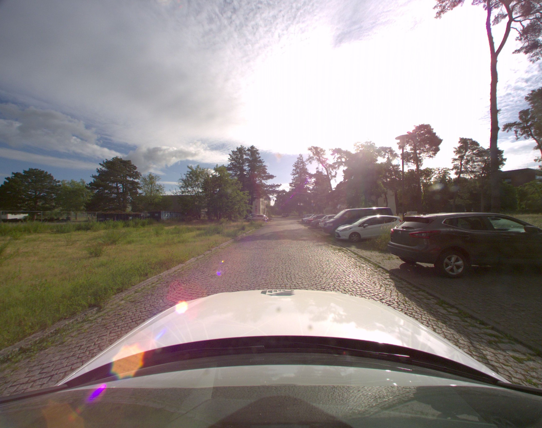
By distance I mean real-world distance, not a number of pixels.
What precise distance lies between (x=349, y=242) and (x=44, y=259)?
13.1 meters

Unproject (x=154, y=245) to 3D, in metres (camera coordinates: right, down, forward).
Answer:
(-5.89, 1.57, 9.88)

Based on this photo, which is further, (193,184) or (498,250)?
(193,184)

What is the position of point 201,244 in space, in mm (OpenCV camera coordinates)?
(-3472, 1495, 9601)

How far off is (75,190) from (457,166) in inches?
4396

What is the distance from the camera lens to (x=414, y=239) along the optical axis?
5368 mm

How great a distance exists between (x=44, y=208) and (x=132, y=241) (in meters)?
83.3

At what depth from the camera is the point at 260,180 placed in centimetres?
6103

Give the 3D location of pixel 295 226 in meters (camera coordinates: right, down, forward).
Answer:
(2.49, 1.69, 24.64)

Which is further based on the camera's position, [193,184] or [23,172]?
[23,172]

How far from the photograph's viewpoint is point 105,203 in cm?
5297

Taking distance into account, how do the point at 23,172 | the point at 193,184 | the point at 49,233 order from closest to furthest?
the point at 49,233 → the point at 193,184 → the point at 23,172

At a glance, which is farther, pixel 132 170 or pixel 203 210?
pixel 132 170

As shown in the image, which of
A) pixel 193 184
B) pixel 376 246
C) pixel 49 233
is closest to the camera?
pixel 376 246

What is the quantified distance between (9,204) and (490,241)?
99923 mm

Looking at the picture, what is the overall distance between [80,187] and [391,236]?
8486 cm

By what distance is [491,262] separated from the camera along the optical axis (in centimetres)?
497

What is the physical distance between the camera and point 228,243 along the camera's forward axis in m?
11.2

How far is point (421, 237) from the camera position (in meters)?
5.19

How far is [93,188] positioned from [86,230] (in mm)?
49391

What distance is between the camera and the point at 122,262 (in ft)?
20.0

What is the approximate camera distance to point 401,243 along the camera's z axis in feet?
19.0

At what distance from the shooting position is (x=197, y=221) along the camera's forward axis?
33.3m
